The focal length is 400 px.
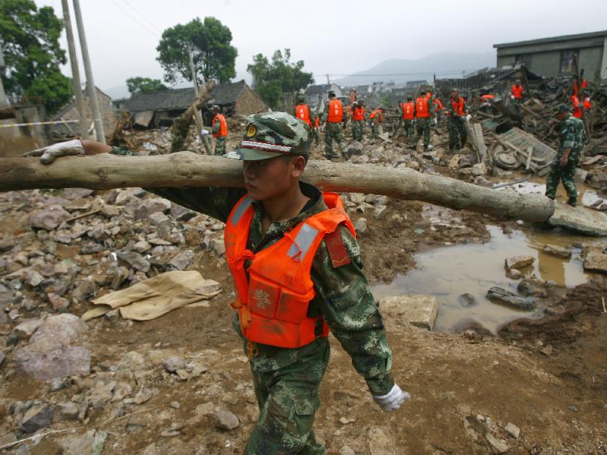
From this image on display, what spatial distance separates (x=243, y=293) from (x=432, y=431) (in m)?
1.73

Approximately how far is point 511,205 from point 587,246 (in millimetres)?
4656

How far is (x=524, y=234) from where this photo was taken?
6740 millimetres

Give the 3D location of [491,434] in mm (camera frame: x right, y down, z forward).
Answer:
(1183, 1305, 2543)

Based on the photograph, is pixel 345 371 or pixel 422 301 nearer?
pixel 345 371

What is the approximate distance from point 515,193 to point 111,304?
3883mm

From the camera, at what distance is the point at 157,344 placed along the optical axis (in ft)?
12.1

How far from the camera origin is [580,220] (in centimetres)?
669

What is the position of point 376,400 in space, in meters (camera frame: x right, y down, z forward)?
(0.31, 0.74, 1.71)

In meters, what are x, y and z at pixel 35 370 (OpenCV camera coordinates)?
(-2.09, 1.11, 3.01)

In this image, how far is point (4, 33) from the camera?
84.8ft

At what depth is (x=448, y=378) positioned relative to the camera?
302 cm

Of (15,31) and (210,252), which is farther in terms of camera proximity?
(15,31)

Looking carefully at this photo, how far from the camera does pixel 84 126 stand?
1063 centimetres

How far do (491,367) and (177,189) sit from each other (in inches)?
108

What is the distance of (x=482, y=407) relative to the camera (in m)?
2.75

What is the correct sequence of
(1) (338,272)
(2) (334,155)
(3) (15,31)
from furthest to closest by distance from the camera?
(3) (15,31)
(2) (334,155)
(1) (338,272)

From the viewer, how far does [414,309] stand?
415 cm

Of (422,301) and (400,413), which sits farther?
(422,301)

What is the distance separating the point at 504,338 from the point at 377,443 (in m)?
2.07

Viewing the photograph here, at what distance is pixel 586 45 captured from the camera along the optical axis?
76.4 feet

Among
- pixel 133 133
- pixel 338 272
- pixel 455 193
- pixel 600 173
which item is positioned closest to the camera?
pixel 338 272

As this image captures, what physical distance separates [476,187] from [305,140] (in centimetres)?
127
